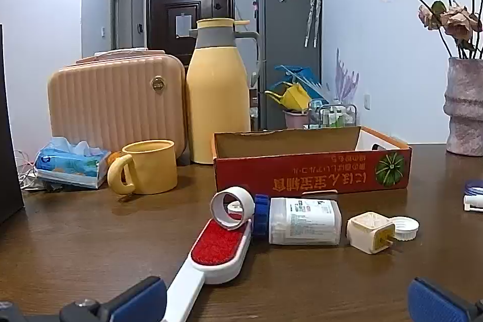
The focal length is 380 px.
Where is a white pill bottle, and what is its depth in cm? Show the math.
Position in the image: (301, 221)
Edge pixels: (296, 245), (299, 198)
Span in the image = sqrt((299 - 296)**2 + (245 - 198)**2) = 47 px
Actual span ~ 5.8 cm
Depth = focal length * actual span / span in the image = 380 * 5.8 / 47 = 46.9 cm
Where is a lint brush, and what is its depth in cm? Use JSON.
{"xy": [209, 262], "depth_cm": 36.0}
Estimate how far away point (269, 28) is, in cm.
314.5
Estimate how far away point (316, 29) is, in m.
3.202
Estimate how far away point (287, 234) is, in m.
0.435
